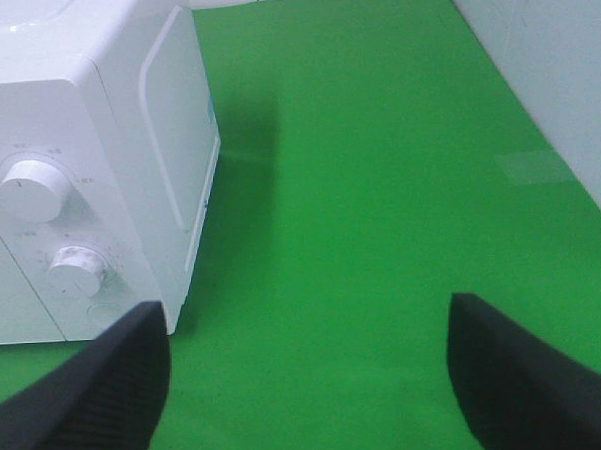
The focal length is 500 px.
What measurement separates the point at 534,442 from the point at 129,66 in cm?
33.6

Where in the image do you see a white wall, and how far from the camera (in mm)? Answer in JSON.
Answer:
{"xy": [554, 68], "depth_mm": 566}

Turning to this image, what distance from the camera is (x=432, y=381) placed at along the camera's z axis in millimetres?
389

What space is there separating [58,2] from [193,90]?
16.5 centimetres

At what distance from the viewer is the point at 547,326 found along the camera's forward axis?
40.8 centimetres

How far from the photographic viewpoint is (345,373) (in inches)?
15.72

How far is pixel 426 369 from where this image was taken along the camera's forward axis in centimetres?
39.7

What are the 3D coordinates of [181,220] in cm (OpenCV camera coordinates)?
(-10.6, -0.4, 45.2)

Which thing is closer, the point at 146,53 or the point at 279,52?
the point at 146,53

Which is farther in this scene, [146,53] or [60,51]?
[146,53]

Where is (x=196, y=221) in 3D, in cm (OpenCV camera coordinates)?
(-10.3, -0.4, 50.0)

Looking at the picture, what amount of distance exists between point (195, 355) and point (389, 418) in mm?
160

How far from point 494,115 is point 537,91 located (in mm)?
56

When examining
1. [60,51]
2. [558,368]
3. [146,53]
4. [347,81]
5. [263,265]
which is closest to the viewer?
[558,368]

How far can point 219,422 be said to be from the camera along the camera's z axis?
0.380 metres

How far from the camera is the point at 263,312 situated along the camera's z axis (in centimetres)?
44.3

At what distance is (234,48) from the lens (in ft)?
2.693

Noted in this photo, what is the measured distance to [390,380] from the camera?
15.48 inches
